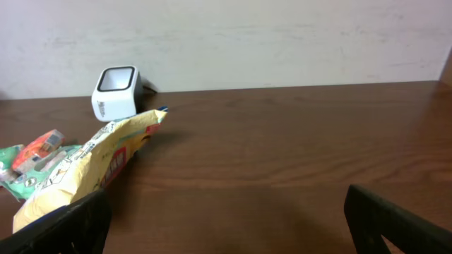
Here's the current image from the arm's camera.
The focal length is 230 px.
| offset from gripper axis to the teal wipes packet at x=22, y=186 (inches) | 10 left, 5 down |
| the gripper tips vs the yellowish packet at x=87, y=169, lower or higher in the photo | lower |
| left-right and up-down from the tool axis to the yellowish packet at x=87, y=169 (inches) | 6 left, 3 down |
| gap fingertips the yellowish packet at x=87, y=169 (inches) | 8 |
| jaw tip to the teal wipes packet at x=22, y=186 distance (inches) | 13 |
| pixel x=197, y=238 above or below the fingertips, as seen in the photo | below |
